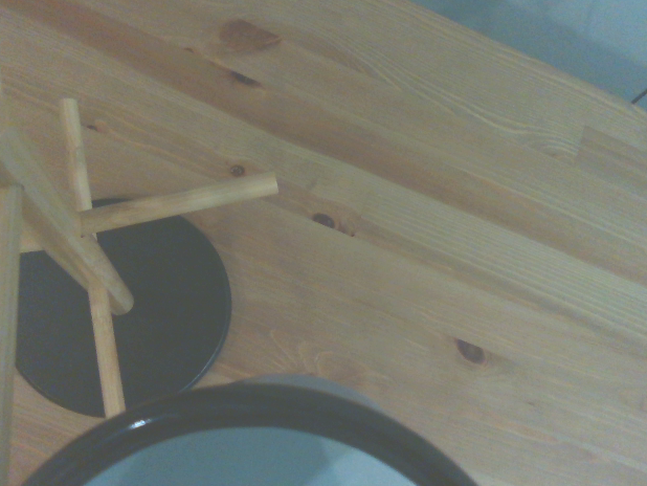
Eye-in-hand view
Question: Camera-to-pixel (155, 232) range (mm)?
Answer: 472 mm

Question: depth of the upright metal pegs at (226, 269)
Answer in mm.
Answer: not visible

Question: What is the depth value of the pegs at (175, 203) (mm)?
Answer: 255 mm

